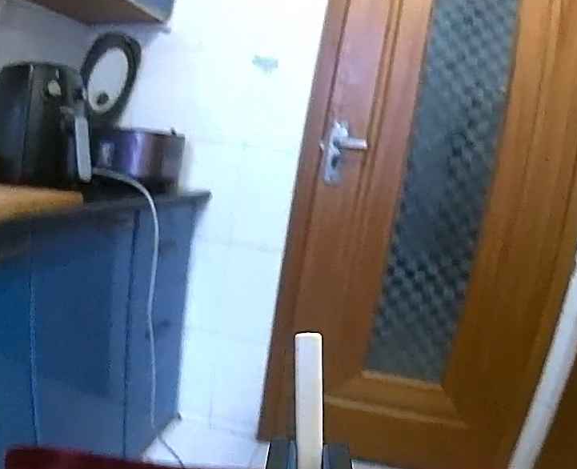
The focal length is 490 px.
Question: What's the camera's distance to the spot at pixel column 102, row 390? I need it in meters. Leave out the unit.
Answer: 1.060

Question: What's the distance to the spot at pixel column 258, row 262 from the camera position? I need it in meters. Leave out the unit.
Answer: 1.508

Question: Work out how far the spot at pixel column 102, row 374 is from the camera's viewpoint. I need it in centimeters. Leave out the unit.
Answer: 106.0

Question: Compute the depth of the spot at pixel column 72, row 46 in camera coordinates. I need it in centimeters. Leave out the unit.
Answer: 142.0

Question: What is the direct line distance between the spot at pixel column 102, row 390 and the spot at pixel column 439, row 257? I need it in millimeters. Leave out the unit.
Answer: 986

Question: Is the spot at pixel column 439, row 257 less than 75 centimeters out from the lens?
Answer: nope

